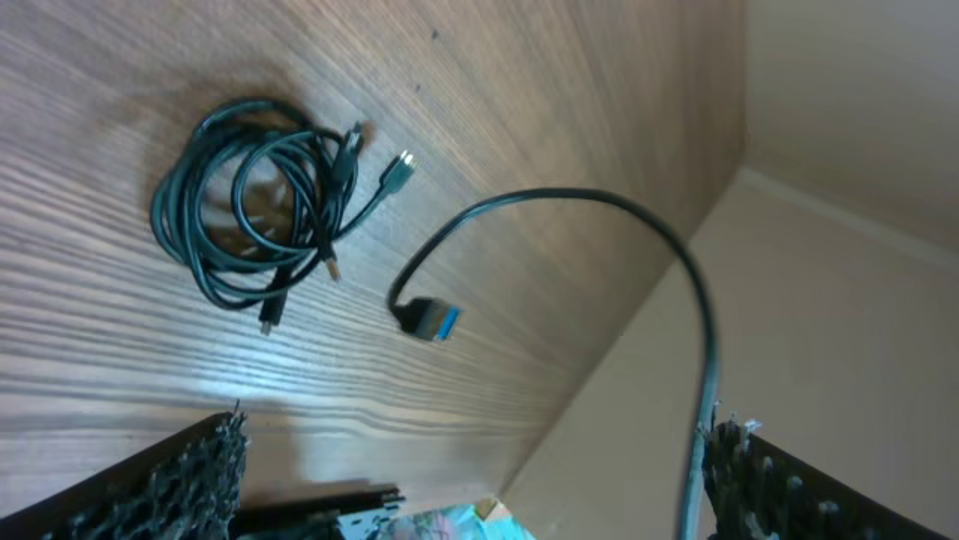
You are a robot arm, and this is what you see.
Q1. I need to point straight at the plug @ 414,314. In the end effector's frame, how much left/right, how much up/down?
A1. Go 59 mm to the left and 152 mm down.

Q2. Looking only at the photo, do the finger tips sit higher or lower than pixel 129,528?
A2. The finger tips are higher in the photo.

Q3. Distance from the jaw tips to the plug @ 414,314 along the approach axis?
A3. Something like 302 mm.

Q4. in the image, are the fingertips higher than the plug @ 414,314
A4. No.

